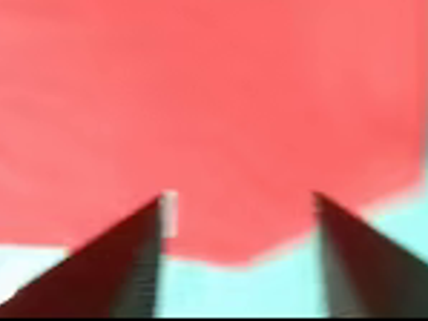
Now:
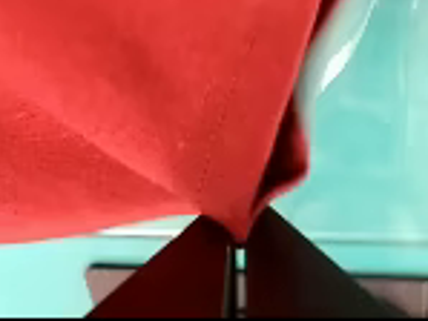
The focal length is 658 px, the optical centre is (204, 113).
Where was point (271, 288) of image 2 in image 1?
on the gripper
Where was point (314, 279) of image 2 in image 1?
on the gripper
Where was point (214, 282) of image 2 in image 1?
on the gripper
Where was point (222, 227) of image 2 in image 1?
on the gripper
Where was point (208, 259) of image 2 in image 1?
on the gripper
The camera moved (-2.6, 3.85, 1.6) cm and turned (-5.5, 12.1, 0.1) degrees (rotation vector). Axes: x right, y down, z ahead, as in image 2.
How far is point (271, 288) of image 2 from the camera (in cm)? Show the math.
Same point in image 1: it moves with the camera, so can't triangulate
Depth ≈ 11.5 cm
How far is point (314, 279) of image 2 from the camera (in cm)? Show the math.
Same point in image 1: it moves with the camera, so can't triangulate
Depth ≈ 11.5 cm
